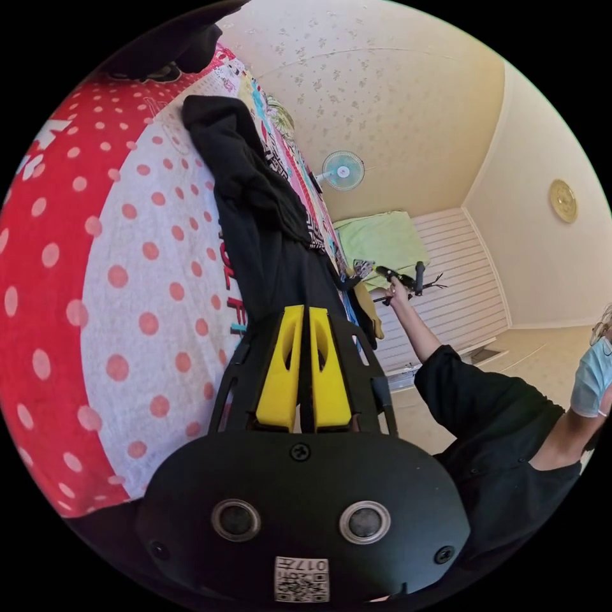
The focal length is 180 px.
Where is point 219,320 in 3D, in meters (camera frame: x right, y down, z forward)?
(-0.056, 0.006, 0.105)

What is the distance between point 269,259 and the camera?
0.174m

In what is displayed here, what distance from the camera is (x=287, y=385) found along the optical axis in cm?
7.3

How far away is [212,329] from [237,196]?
0.355 ft

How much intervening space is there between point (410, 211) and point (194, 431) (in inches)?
114.77

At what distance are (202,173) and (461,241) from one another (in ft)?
10.396

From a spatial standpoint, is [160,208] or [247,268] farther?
[247,268]

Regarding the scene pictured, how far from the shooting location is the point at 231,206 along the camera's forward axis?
0.406ft

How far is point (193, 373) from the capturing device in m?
0.076

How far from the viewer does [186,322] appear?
0.079 m

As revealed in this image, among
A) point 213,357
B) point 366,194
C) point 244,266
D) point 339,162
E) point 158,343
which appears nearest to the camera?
point 158,343

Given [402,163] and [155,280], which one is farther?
[402,163]

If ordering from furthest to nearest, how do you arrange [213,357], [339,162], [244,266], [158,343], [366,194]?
[366,194], [339,162], [244,266], [213,357], [158,343]

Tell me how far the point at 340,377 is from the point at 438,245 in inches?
115.57

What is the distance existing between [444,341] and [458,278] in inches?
36.57

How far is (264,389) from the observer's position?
0.071m

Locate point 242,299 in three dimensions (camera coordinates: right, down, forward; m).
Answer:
(-0.052, -0.010, 0.136)

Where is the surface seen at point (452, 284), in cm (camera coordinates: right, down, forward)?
(207.8, -38.4, 206.8)

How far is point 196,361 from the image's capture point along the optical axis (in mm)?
79

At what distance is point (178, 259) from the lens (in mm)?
81

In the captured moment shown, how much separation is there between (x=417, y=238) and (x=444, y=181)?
858 mm

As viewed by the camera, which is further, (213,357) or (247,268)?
(247,268)

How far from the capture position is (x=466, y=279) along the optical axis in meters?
1.991
